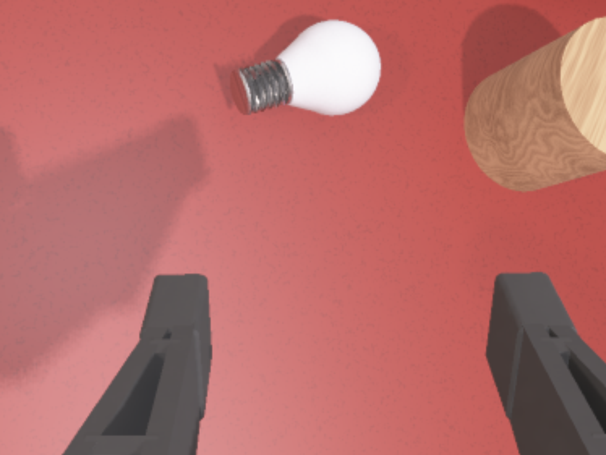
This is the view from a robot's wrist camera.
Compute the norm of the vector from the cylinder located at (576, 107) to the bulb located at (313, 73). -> 89 mm
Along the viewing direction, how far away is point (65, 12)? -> 287 mm
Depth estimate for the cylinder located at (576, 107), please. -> 279 mm
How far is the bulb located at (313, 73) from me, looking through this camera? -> 285 mm
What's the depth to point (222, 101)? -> 303 mm
